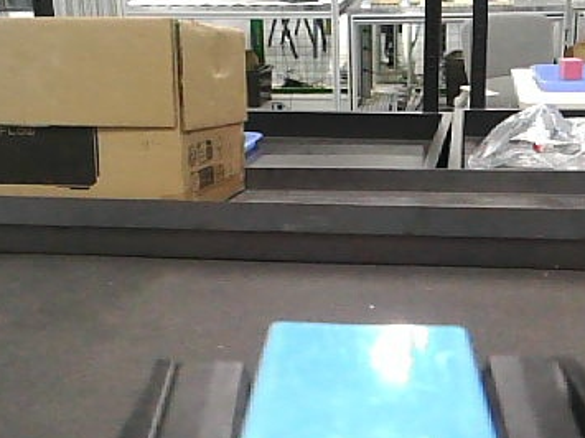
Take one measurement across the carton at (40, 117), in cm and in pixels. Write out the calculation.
Physical span ≈ 21.6 cm
Opposite edges: (40, 18), (40, 195)
Span in pixels = 195 − 18 = 177 px
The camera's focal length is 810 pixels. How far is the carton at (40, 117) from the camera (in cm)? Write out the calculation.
Depth = focal length × physical span / span in pixels = 810 × 21.6 / 177 = 98.8 cm
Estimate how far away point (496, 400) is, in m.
0.127
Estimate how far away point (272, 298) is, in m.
0.890
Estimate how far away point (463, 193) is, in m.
1.167
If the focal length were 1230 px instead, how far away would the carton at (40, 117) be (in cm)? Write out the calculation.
Depth = focal length × physical span / span in pixels = 1230 × 21.6 / 177 = 150.1 cm
